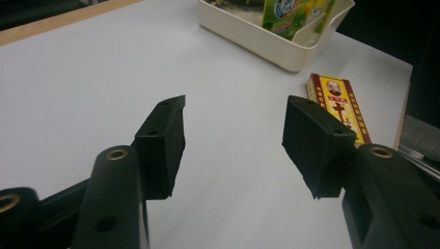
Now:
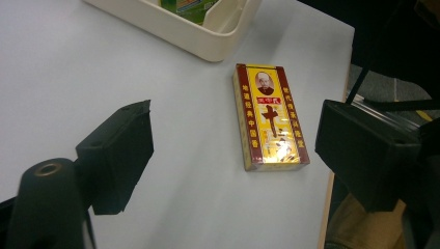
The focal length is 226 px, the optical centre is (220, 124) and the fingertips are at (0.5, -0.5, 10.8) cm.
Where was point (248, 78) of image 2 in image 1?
[321, 83]
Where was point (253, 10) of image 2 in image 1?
[326, 38]
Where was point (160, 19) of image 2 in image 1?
[258, 36]
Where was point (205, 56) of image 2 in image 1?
[287, 66]
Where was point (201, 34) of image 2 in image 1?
[289, 47]
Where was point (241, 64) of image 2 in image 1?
[315, 74]
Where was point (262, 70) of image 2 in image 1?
[331, 79]
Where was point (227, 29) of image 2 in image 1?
[309, 46]
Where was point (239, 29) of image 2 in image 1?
[317, 47]
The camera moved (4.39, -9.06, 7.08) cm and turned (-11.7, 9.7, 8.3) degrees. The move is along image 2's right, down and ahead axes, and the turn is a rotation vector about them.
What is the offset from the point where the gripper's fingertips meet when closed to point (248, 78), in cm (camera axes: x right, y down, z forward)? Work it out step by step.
Same point in image 1: (321, 83)
Lens distortion: small
With the camera's turn undone = (321, 83) rotated by (11.7, -9.7, -8.3) degrees = (273, 25)
Shift in y = 25 - 78 = -53 px
Pixels from centre = 25 - 124 = -99 px
Depth = (focal length * move down - pixels from centre * move ahead) / shift = (226 * (-9.06) - (-99) * 7.08) / (-53) = (-2047.56 - (-700.92)) / (-53) = -1346.64 / (-53) = 25.4 cm
Right of the camera = (x - centre x) * depth / focal length = (248 - 220) * 25.4 / 226 = 3.1 cm
Down from the camera = (y - centre y) * depth / focal length = (78 - 124) * 25.4 / 226 = -5.2 cm
Offset = (right, down, depth) - fingertips = (3.1, -5.2, 25.4) - (0.5, -0.5, 10.8) = (2.6, -4.7, 14.6) cm
Between the fingers? no
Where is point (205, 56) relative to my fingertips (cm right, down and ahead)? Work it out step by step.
Same point in image 1: (287, 66)
Lens distortion: small
With the camera's turn undone = (287, 66) rotated by (11.7, -9.7, -8.3) degrees = (238, 9)
Shift in y = 9 - 56 = -47 px
Pixels from centre = 9 - 124 = -115 px
Depth = (focal length * move down - pixels from centre * move ahead) / shift = (226 * (-9.06) - (-115) * 7.08) / (-47) = (-2047.56 - (-814.2)) / (-47) = -1233.36 / (-47) = 26.2 cm
Right of the camera: about -1.6 cm
Down from the camera: about -7.9 cm
Offset = (right, down, depth) - fingertips = (-1.6, -7.9, 26.2) - (0.5, -0.5, 10.8) = (-2.1, -7.4, 15.4) cm
Between the fingers? no
